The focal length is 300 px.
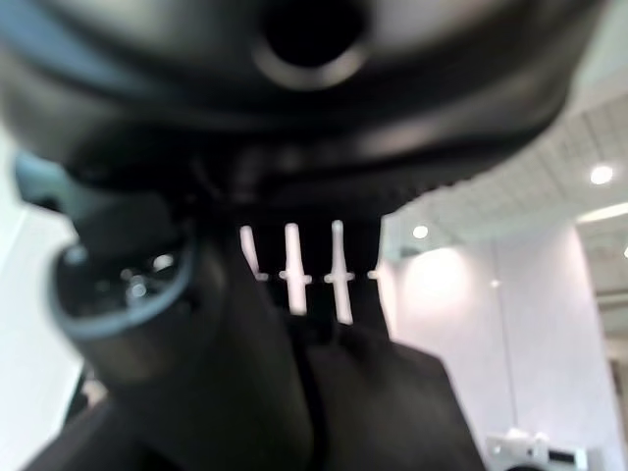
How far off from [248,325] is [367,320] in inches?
2.53

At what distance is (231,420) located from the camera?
67 mm

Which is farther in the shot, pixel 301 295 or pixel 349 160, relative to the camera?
pixel 301 295

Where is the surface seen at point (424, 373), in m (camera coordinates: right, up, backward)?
(0.033, -0.038, -0.088)

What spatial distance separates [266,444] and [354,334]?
38 mm

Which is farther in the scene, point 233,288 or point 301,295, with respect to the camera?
point 301,295

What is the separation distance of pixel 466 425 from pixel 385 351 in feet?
0.09

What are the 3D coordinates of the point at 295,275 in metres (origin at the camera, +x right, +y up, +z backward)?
(-0.007, -0.012, -0.124)

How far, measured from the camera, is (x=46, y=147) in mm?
50

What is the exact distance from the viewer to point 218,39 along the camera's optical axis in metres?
0.05

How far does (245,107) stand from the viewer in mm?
53

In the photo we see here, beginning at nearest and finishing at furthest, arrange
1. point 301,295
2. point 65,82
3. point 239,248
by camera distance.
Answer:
point 65,82 → point 239,248 → point 301,295

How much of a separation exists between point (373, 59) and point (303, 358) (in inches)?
2.92

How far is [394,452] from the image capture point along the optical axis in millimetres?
73

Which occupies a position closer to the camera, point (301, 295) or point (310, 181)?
point (310, 181)

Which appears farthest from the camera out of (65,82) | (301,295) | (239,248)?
(301,295)

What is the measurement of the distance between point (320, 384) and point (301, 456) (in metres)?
0.02

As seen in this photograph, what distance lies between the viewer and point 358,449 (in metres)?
0.07

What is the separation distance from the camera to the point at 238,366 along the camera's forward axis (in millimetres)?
63

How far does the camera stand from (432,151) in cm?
6.1

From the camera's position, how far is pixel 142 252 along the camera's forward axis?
58 mm

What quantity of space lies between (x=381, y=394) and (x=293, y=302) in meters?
0.05

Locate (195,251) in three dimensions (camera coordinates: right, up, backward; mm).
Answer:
(-23, -1, -59)
